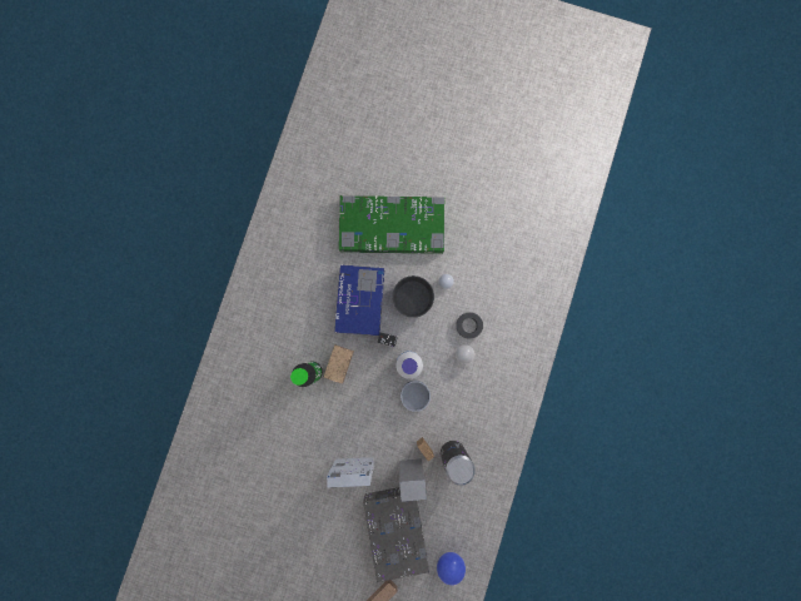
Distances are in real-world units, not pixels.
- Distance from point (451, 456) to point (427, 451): 7.7 cm
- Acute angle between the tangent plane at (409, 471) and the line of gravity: 0 deg
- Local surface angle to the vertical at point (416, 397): 90 deg
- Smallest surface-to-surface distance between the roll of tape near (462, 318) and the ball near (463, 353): 1.4 cm
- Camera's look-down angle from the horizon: 85 deg
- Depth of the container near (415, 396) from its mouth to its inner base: 2.6 cm
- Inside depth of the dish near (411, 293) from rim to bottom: 2.9 cm
